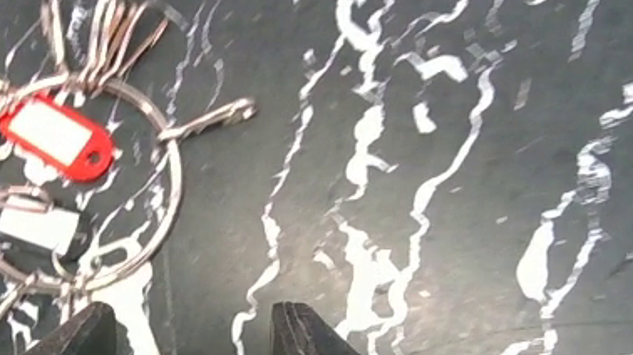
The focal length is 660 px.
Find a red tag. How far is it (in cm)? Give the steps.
Pixel: (46, 128)
Edges: (44, 158), (75, 110)
Size in pixels = sqrt((75 - 44)^2 + (158 - 110)^2) = 57 px
True size: about 2.2 cm
Depth = focal length * true size / size in pixels = 660 * 2.2 / 57 = 25.5 cm
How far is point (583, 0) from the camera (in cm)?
23.8
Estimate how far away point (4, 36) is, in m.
0.261
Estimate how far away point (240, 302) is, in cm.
23.6
